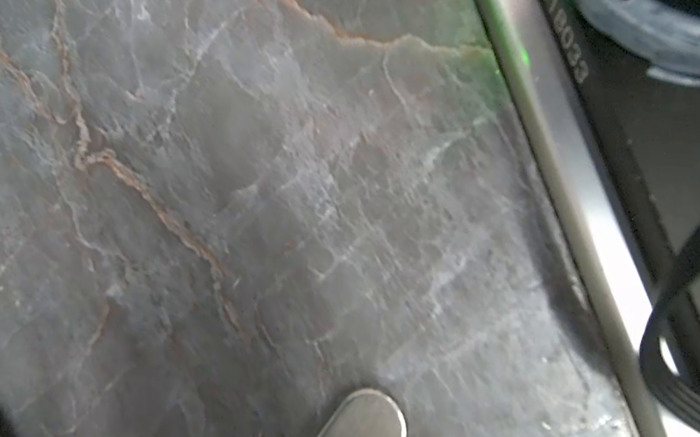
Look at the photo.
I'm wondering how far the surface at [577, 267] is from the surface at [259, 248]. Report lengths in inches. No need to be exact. 3 inches
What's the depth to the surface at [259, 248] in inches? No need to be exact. 4 inches
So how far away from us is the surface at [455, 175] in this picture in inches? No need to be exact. 4 inches
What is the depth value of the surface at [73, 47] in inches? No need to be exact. 5 inches
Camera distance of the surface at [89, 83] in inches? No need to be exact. 5 inches
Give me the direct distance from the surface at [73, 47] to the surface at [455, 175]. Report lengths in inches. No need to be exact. 4 inches
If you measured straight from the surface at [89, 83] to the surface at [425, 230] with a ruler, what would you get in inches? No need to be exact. 4 inches
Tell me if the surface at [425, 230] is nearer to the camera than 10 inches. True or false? true
